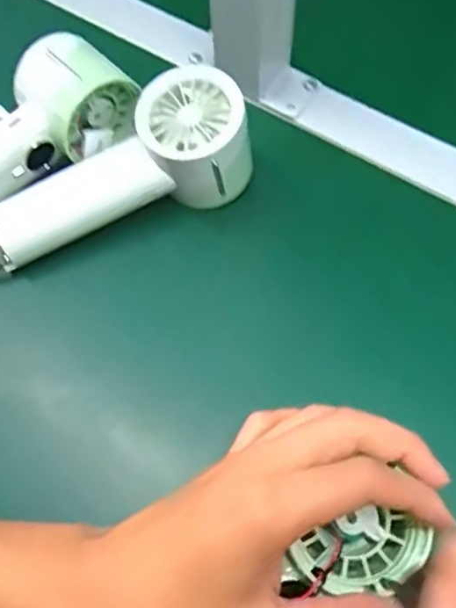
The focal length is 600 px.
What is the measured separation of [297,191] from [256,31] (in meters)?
0.110

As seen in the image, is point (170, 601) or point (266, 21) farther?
point (266, 21)

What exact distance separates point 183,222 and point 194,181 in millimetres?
38

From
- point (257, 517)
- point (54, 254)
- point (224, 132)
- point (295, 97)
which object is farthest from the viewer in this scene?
point (295, 97)

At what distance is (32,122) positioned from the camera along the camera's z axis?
35.8 centimetres

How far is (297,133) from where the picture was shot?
1.218ft

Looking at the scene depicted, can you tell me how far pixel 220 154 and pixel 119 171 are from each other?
6.3 cm

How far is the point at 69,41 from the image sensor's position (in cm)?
35.8

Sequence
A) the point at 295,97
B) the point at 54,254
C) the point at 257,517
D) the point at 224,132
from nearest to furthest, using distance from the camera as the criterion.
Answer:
1. the point at 257,517
2. the point at 224,132
3. the point at 54,254
4. the point at 295,97

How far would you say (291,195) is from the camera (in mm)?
392

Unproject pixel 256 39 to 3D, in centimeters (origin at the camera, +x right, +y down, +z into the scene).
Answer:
(1.9, -17.5, 40.6)

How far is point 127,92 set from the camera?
0.384 metres

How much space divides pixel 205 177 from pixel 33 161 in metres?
0.109

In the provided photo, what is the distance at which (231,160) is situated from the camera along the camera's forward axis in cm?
35.3

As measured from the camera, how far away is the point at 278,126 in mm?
367

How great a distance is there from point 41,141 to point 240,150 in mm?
122

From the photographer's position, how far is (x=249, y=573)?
8.69 inches

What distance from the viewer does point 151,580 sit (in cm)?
22.4

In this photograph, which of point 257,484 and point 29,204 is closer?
point 257,484

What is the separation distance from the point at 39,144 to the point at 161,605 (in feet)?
0.883

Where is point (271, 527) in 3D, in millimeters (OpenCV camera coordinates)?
(16, 82, 220)

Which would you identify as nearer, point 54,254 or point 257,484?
point 257,484

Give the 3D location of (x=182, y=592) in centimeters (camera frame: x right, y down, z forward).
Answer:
(-1.7, 10.7, 22.0)
